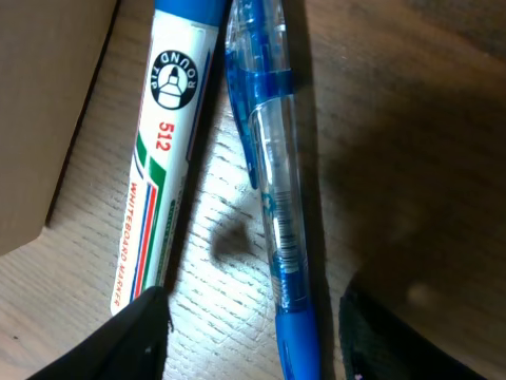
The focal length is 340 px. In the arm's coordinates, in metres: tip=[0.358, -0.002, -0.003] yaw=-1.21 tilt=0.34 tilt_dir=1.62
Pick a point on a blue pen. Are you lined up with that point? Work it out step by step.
Blue pen: at (257, 53)
Spot straight below the gripper: (262, 295)
Error right in the picture ≈ 0.002 m
Error up in the picture ≈ 0.068 m
Picture right, in the arm's axes = (cos(yaw), sin(yaw)) = (cos(-1.21), sin(-1.21)) = (0.353, -0.936)
Picture up, in the arm's axes = (-sin(yaw), cos(yaw)) = (0.936, 0.353)
Move = error right · picture right + error up · picture up = 0.002 · (0.353, -0.936) + 0.068 · (0.936, 0.353) = (0.064, 0.022) m
Goal = tip + move = (0.358, -0.002) + (0.064, 0.022) = (0.422, 0.020) m
Length of the move = √(0.064² + 0.022²) = 0.068 m
Lined up (within 0.02 m)? 0.068 ≥ 0.02, so no
